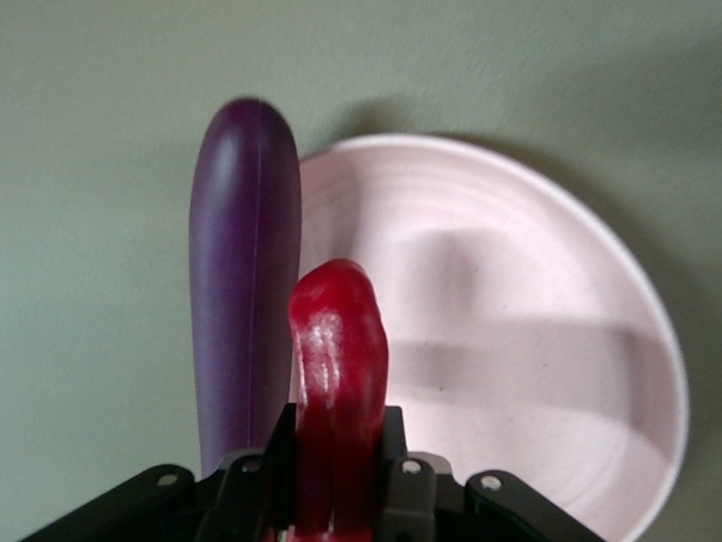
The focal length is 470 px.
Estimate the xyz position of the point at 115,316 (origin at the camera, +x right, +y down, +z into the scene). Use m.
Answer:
(-0.154, 0.029, 0.294)

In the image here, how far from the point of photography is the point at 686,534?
0.177m

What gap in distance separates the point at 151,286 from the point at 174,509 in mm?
188

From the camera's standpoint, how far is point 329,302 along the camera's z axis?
130mm

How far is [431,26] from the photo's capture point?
0.539 ft

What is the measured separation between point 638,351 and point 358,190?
0.115 meters

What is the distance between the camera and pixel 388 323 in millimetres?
204

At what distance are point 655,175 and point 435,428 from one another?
0.444 ft

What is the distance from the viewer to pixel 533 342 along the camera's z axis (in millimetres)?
178

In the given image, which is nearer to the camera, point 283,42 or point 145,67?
point 283,42

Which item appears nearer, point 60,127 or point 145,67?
point 145,67

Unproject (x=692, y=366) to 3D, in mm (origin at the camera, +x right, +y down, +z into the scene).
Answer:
(117, 34, 159)

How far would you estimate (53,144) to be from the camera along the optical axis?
27.1 cm

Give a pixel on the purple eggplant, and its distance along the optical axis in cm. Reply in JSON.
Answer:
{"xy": [242, 281], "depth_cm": 15.3}

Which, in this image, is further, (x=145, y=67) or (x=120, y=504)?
(x=145, y=67)

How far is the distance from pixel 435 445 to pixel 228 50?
0.654 feet

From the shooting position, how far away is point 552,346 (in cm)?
17.5

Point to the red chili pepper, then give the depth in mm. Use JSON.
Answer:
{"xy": [335, 354], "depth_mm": 127}

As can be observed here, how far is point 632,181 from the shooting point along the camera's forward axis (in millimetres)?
151
